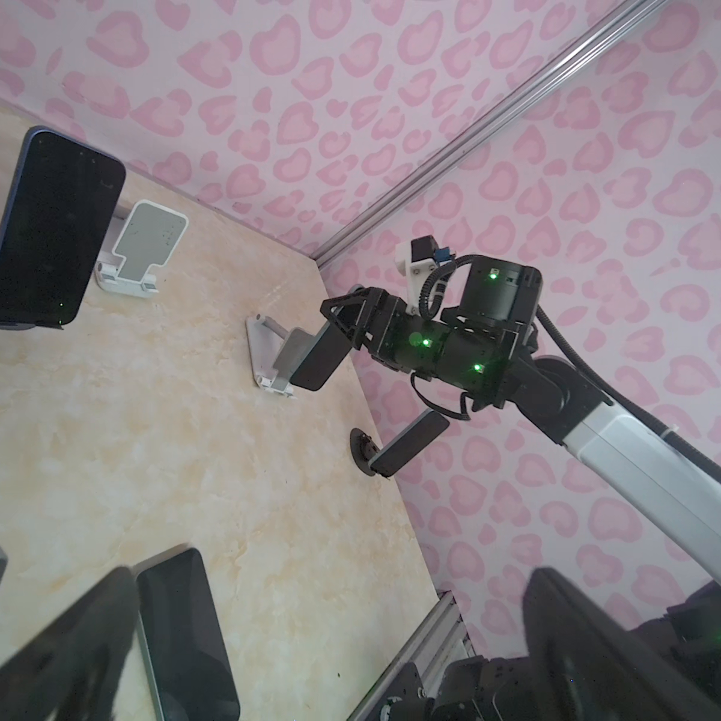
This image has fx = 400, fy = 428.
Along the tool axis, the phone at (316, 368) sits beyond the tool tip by 40 cm.
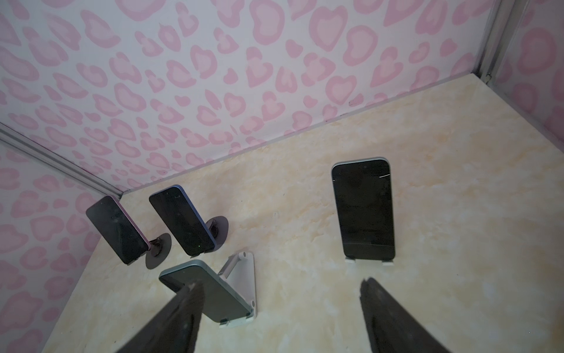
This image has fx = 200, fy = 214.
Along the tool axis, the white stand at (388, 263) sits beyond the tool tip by 15 cm.
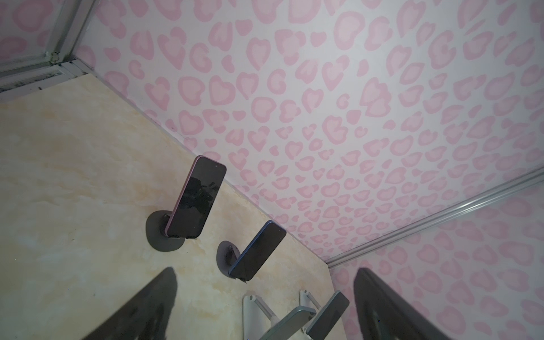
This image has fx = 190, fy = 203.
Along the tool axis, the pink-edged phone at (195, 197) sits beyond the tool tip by 23 cm.
